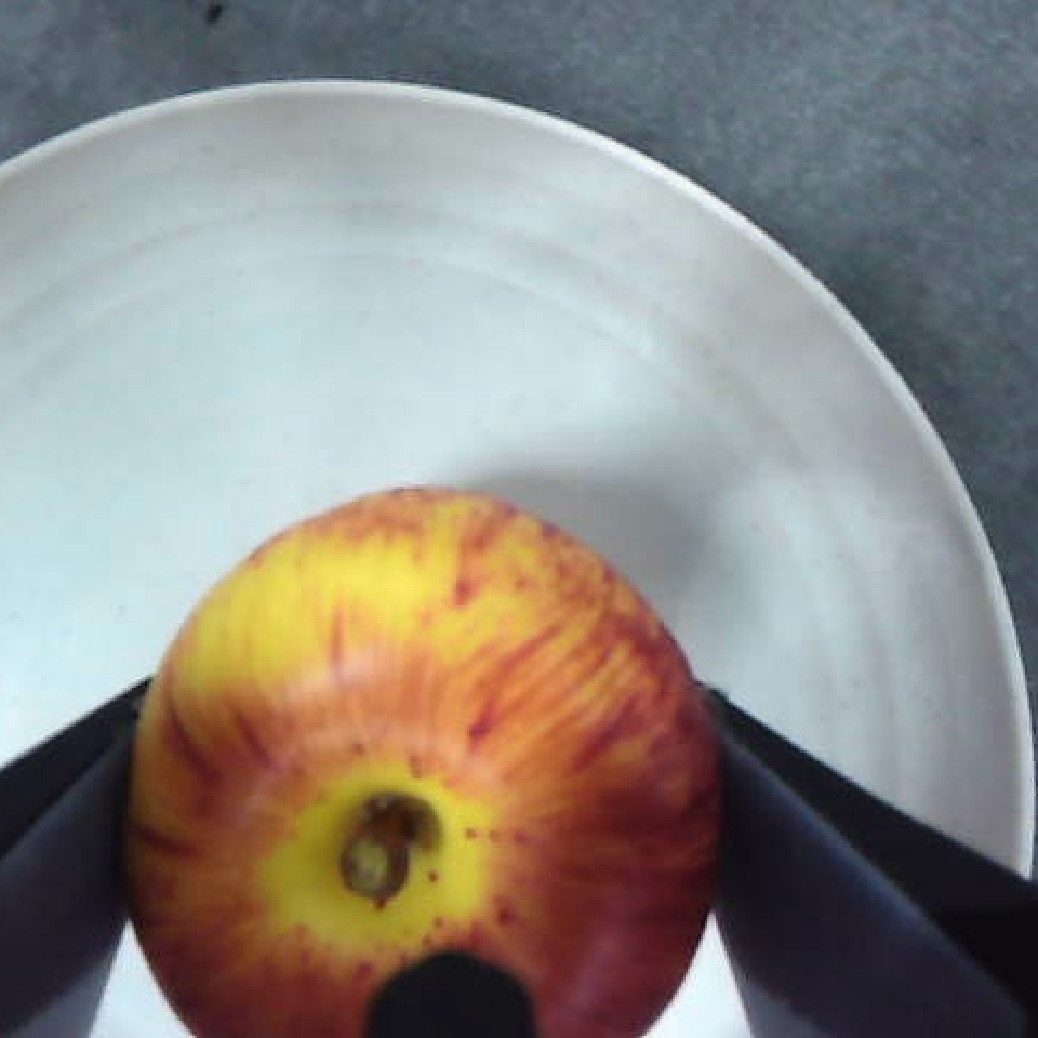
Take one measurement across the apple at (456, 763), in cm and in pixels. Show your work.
Real span ≈ 6.3 cm
Edges: (135, 763), (716, 763)
Apparent span = 716 - 135 = 581 px
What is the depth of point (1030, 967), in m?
0.070
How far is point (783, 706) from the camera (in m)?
0.150
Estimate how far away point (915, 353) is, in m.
0.159
